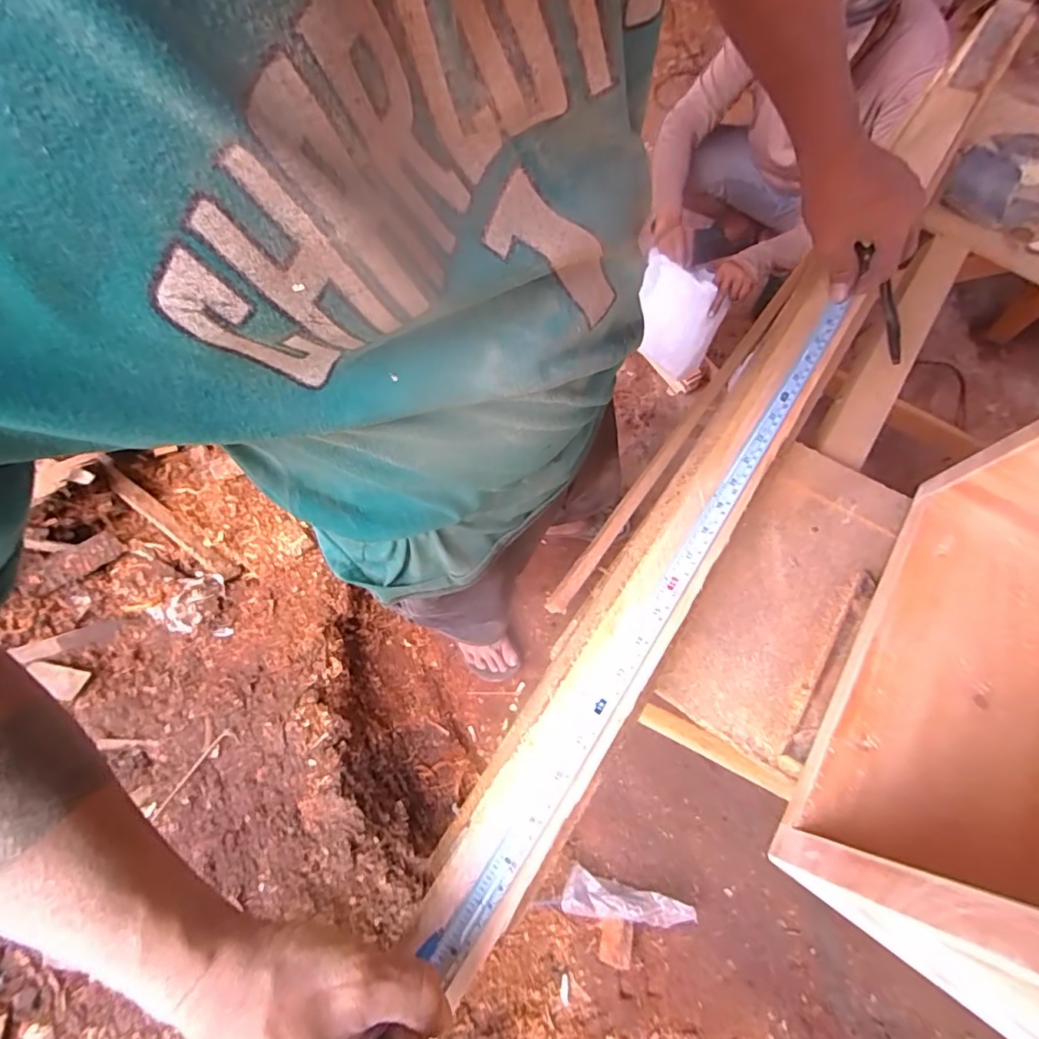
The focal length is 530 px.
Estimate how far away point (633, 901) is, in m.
0.94
